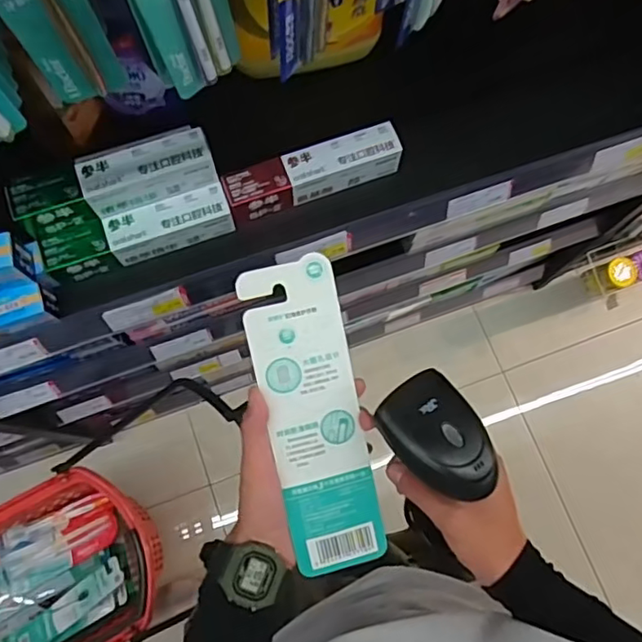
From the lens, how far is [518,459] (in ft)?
4.84

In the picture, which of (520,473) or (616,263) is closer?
(616,263)

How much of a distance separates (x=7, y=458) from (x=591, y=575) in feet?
4.49

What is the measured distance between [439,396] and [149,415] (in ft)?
3.44

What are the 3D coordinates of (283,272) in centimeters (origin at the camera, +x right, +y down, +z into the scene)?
(-2.6, -3.4, 40.4)

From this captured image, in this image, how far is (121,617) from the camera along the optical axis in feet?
3.46

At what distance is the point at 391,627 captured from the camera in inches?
16.97

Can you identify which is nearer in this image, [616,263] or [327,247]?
[327,247]

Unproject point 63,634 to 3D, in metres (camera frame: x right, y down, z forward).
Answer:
(-0.480, 0.583, 1.070)

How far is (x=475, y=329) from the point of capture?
151.2 cm

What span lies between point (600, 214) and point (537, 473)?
2.186ft

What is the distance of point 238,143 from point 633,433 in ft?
4.49

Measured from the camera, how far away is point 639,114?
894 mm

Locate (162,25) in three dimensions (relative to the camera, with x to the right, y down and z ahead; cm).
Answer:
(-12.1, -22.6, 43.9)

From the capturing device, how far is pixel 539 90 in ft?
3.05

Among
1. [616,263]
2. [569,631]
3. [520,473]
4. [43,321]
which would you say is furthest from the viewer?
[520,473]

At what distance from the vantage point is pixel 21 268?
24.83 inches

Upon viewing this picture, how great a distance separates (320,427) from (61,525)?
91.1 cm

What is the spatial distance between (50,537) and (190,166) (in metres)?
0.83

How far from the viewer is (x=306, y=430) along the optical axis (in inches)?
16.68

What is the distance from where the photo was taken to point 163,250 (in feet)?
2.34

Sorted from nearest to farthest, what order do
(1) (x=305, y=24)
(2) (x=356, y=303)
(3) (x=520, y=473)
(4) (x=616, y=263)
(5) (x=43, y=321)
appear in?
(1) (x=305, y=24) < (5) (x=43, y=321) < (2) (x=356, y=303) < (4) (x=616, y=263) < (3) (x=520, y=473)

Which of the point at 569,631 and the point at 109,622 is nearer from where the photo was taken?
the point at 569,631
